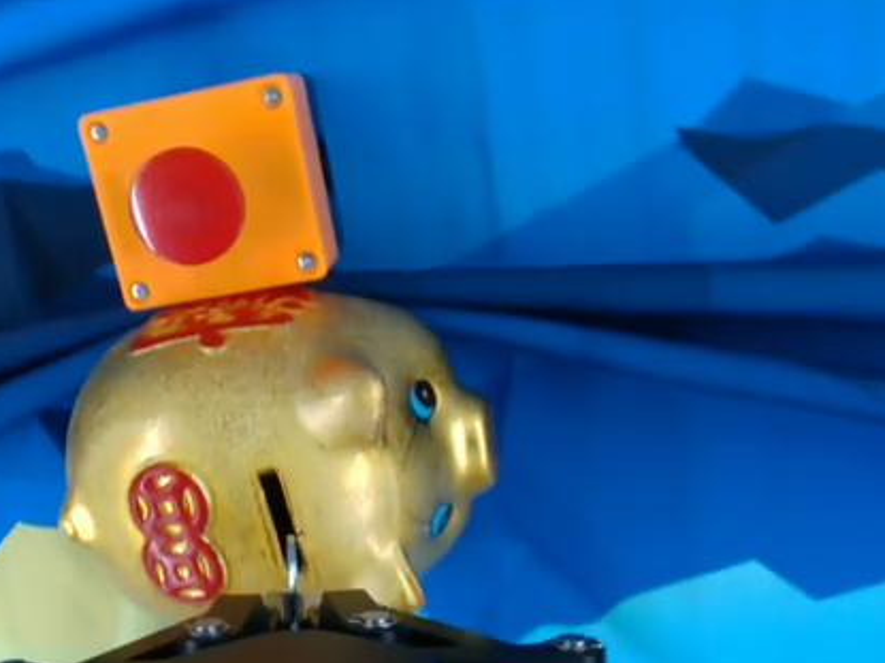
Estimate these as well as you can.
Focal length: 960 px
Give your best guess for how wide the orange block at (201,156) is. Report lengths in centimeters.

The width across the orange block at (201,156) works out to 8.1 cm.

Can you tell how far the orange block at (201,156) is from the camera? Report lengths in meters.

The orange block at (201,156) has a depth from the camera of 0.319 m.

